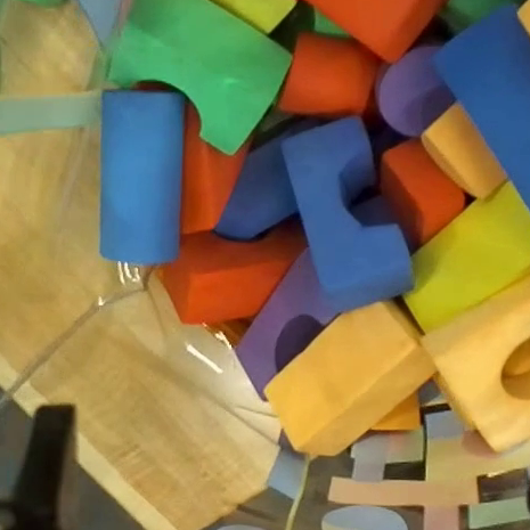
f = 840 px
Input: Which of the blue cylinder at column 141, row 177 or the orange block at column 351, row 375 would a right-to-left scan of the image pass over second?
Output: The blue cylinder
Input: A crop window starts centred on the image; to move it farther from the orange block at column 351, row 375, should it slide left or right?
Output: Left
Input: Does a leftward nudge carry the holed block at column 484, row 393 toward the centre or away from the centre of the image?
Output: Toward the centre
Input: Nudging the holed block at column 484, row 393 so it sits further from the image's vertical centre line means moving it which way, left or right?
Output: Right
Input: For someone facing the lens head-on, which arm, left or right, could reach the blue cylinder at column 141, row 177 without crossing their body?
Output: Right
